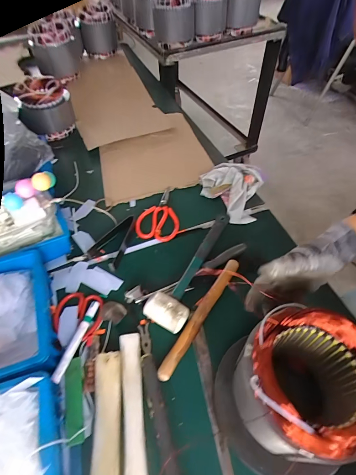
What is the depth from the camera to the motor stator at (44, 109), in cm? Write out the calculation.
Edges: (50, 76), (50, 141)
True size across the view ≈ 18.6 cm
Size in the image = 141 - 76 = 65 px
Focal length ≈ 280 px
Depth = focal length * true size / size in the image = 280 * 18.6 / 65 = 80.1 cm
